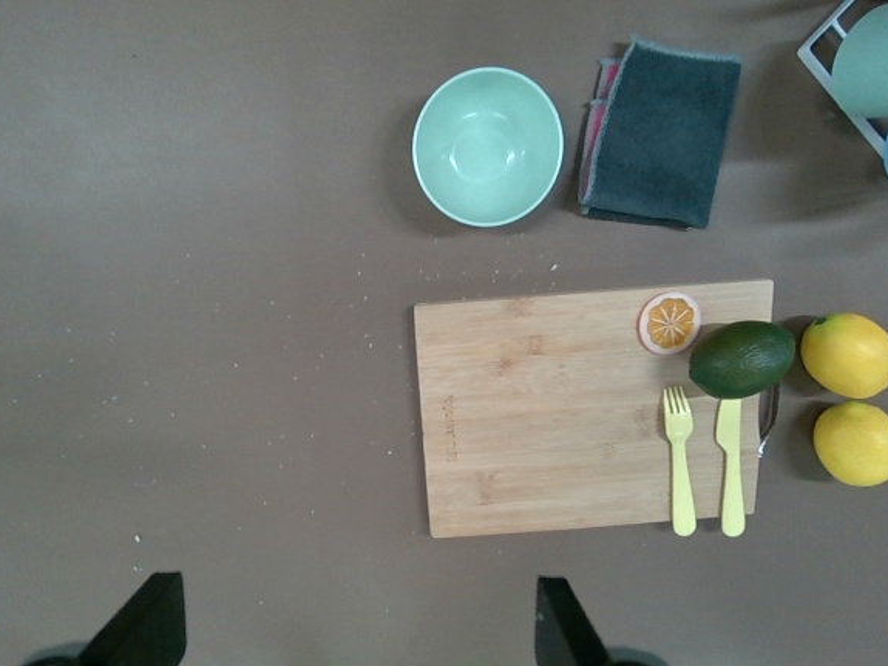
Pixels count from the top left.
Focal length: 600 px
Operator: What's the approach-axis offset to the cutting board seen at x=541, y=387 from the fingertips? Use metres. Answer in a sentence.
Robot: The fingertips would draw level with the cutting board seen at x=541, y=387 after a forward move of 0.401 metres.
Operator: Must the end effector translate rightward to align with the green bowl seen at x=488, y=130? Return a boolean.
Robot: True
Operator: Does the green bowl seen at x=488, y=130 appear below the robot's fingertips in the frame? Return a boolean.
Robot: False.
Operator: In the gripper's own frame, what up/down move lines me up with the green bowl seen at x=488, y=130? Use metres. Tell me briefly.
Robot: Move the gripper 0.225 metres up.
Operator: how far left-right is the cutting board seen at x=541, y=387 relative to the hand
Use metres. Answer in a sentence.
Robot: The lateral shift required before the jaws line up with the cutting board seen at x=541, y=387 is 0.143 metres right.
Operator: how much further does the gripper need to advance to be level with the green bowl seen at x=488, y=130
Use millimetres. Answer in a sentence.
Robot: Measured along the approach axis, the fingertips are short of the green bowl seen at x=488, y=130 by 369 millimetres.
